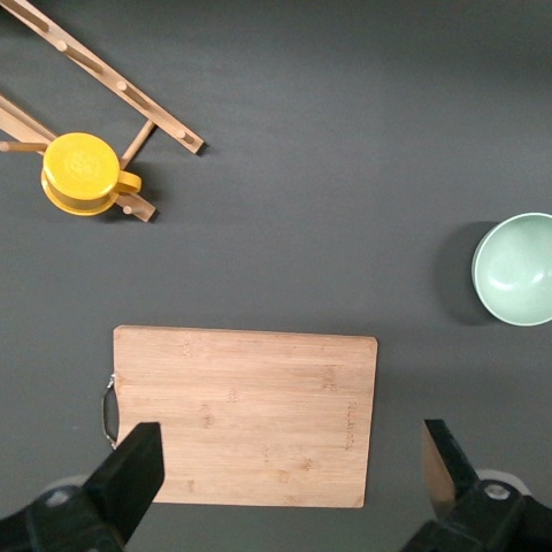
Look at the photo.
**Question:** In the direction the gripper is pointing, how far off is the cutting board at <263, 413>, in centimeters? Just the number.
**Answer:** 40.2

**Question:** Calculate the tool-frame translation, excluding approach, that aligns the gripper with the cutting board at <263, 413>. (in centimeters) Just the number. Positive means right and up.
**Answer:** -6.6, -14.6

